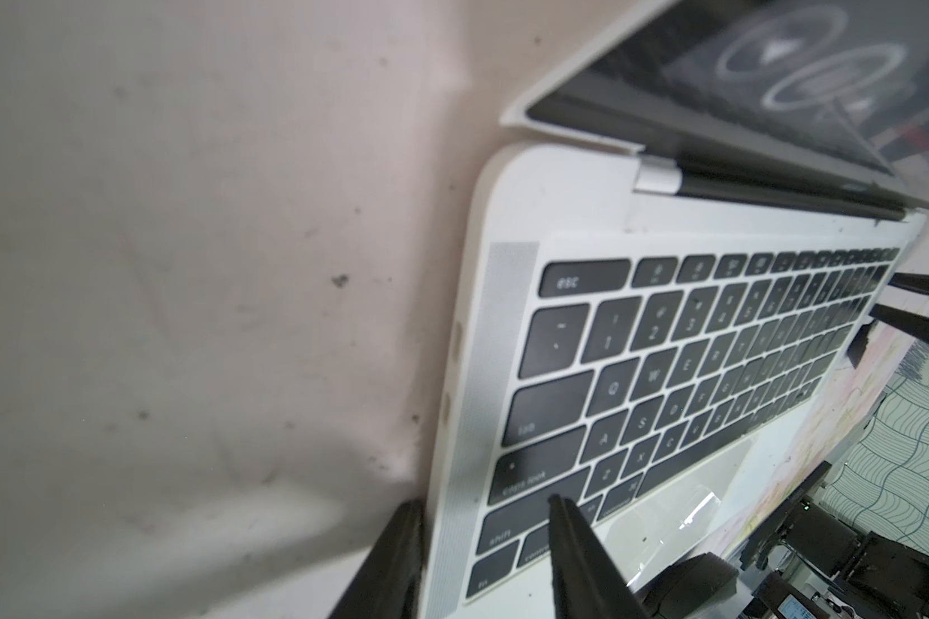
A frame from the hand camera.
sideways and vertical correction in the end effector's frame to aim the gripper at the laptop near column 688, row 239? Right 0.048 m, up 0.061 m
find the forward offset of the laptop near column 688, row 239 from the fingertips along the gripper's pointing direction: 0.024 m
